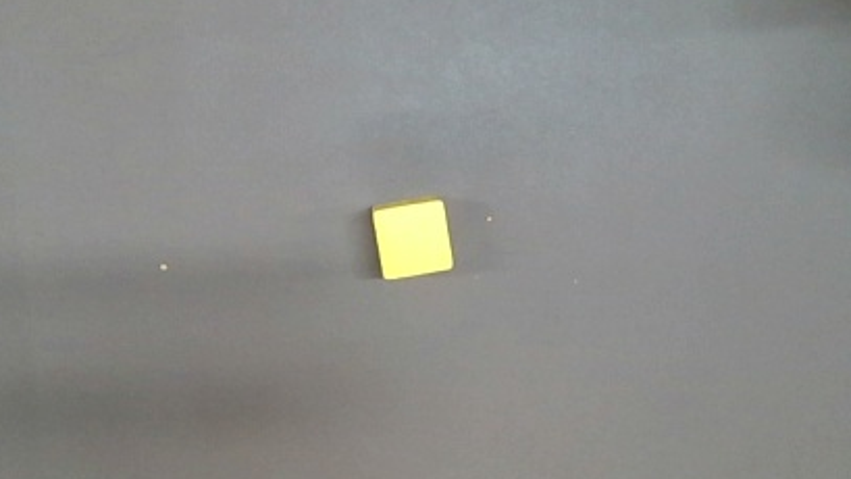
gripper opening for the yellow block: 5.0 cm
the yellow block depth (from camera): 55.9 cm
